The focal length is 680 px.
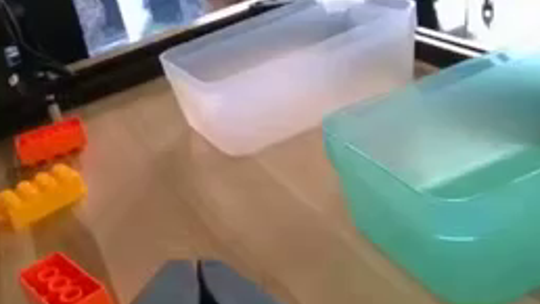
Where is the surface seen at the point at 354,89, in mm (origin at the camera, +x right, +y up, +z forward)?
(63, 49, 560)

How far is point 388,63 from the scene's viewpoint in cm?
56.8

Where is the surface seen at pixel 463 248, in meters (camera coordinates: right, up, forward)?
(0.082, -0.043, 0.319)

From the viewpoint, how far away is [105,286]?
411 millimetres

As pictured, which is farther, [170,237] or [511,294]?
[170,237]

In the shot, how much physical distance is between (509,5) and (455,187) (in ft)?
11.058

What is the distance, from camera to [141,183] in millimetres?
532

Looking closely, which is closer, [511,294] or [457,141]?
[511,294]

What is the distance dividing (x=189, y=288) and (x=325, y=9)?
590 mm

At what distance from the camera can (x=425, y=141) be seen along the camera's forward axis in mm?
439

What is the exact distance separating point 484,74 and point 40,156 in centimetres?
37.8

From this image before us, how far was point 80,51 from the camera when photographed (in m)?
1.108

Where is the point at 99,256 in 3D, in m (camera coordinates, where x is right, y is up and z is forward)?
(-0.115, -0.071, 0.444)

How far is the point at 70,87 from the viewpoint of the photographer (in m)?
0.759

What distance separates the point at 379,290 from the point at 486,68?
0.160m

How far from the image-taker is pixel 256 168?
1.692ft

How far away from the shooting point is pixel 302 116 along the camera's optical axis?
0.544 meters

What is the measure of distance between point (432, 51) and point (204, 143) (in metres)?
0.215

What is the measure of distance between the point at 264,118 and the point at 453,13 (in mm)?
3229

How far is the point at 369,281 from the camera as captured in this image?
37.4cm
